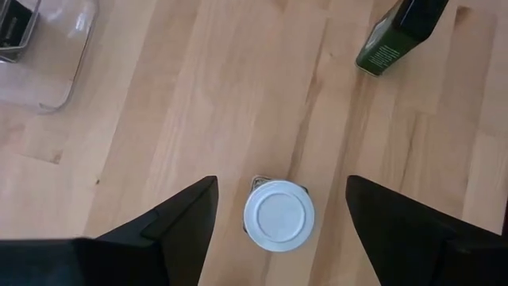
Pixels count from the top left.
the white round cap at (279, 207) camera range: 16.0 cm
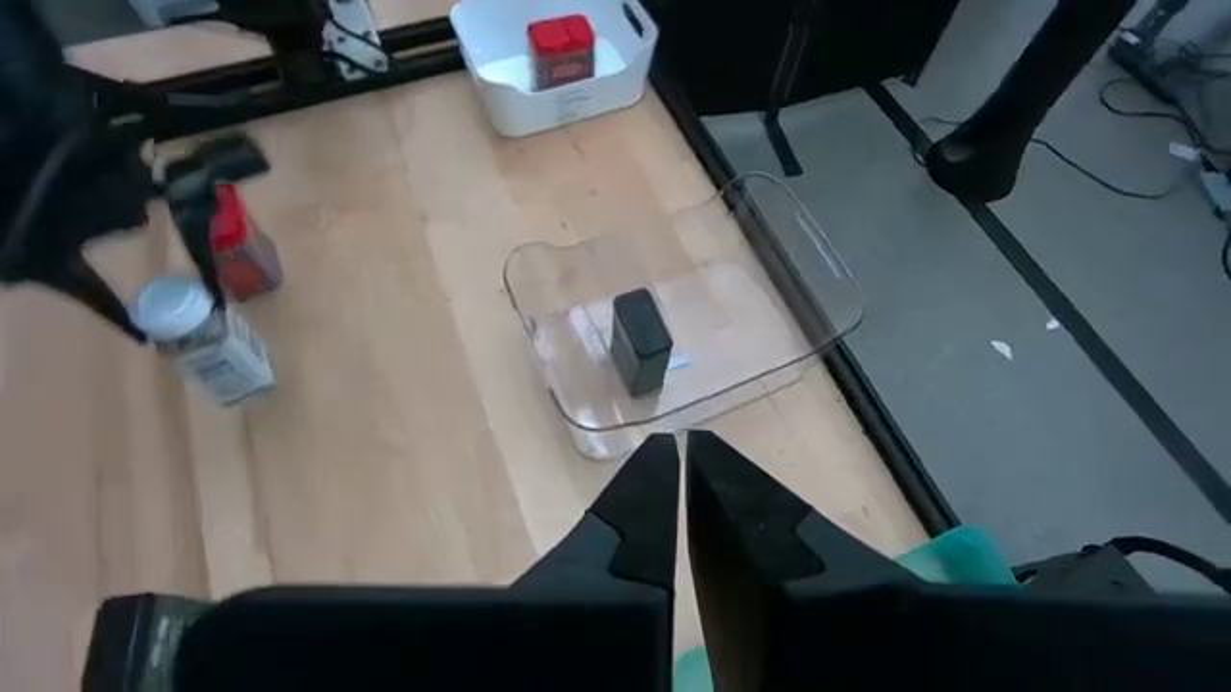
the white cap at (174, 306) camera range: 38.0 cm
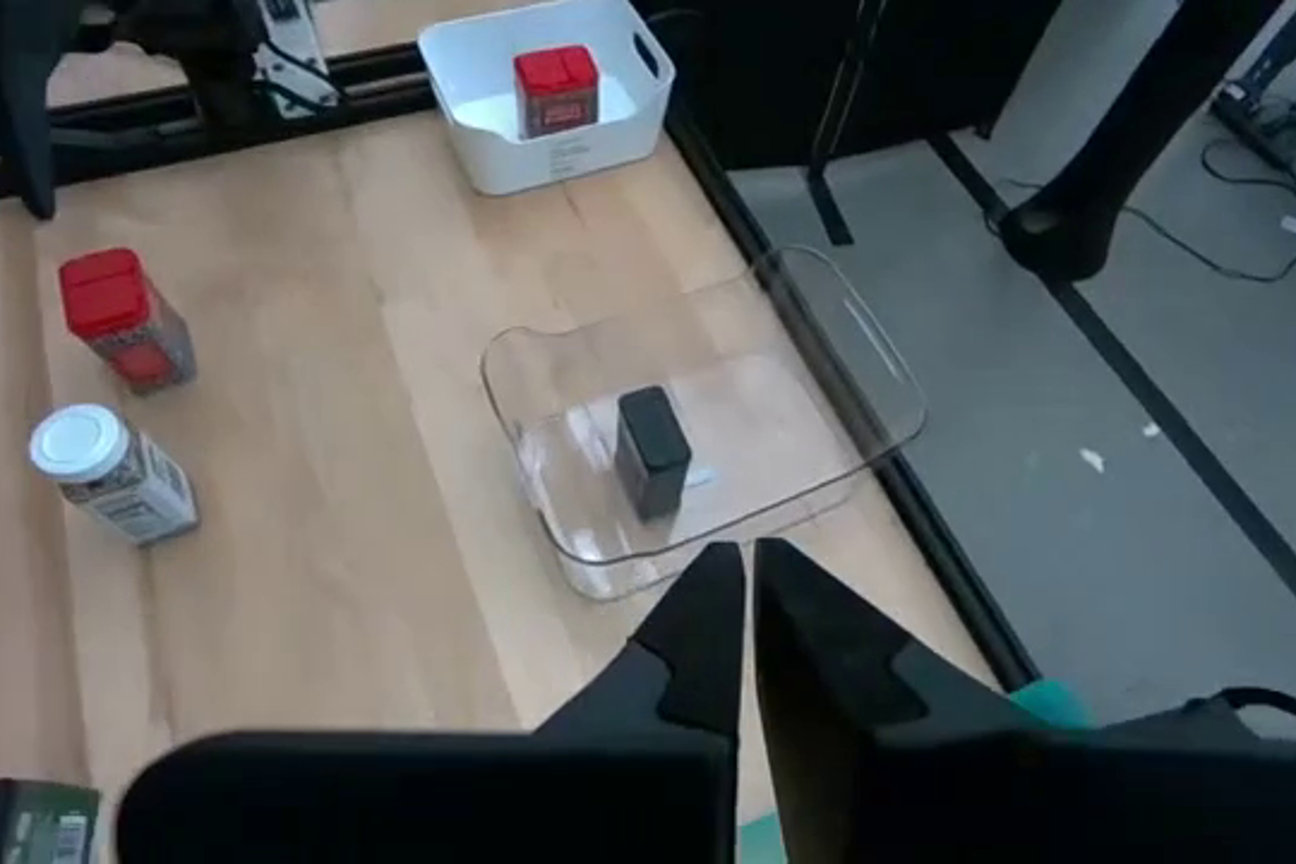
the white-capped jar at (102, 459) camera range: 42.5 cm
